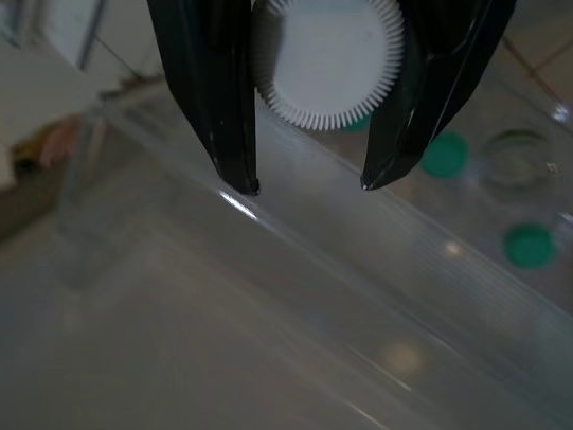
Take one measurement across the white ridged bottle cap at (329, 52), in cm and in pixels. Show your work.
Physical size ≈ 2.7 cm
Edges: (252, 52), (401, 52)
Size in the image = 401 - 252 = 149 px
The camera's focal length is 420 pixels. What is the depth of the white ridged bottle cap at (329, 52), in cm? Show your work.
Depth = focal length × physical size / size in the image = 420 × 2.7 / 149 = 7.6 cm
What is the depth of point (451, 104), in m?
0.076
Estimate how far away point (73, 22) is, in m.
0.893
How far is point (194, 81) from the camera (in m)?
0.071
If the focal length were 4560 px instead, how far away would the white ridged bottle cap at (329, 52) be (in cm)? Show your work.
Depth = focal length × physical size / size in the image = 4560 × 2.7 / 149 = 82.6 cm
